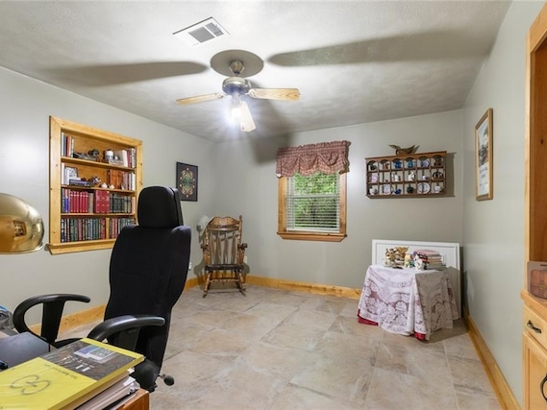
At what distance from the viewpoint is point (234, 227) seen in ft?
14.4

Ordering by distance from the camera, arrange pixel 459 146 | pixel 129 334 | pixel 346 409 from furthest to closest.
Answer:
pixel 459 146 → pixel 346 409 → pixel 129 334

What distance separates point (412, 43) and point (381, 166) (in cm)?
186

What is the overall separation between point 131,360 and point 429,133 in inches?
155

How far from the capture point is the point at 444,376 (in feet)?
7.00

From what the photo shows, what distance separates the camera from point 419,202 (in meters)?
3.68

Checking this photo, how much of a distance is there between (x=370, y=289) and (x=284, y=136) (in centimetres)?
257

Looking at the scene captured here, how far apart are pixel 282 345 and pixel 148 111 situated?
9.85 feet

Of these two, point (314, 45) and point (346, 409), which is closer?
point (346, 409)

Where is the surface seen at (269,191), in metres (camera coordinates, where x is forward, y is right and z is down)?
(4.59, -0.07, -0.22)

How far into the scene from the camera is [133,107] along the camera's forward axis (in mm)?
3227

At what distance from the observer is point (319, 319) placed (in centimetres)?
319

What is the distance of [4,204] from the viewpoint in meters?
0.58

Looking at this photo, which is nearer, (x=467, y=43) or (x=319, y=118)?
(x=467, y=43)

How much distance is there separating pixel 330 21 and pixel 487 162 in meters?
1.53

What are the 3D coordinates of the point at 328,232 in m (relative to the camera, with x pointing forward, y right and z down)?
(4.18, 0.78, 0.40)

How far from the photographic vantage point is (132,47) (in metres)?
2.07

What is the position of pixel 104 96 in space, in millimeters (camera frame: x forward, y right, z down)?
(2924, -1792, -1148)

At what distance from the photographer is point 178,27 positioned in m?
1.86

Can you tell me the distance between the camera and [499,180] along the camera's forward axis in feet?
6.37

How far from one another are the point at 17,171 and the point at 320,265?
12.0 ft

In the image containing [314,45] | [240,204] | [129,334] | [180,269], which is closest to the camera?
[129,334]

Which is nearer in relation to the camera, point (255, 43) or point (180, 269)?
point (180, 269)
